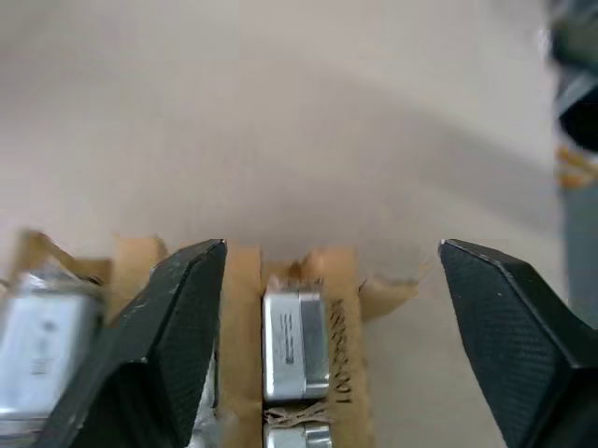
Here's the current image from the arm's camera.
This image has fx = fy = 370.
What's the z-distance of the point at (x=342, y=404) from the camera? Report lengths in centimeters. 14.5
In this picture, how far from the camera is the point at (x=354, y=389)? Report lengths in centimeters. 14.6
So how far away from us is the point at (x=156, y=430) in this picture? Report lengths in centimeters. 6.4
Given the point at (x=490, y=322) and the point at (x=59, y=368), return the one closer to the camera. point at (x=490, y=322)
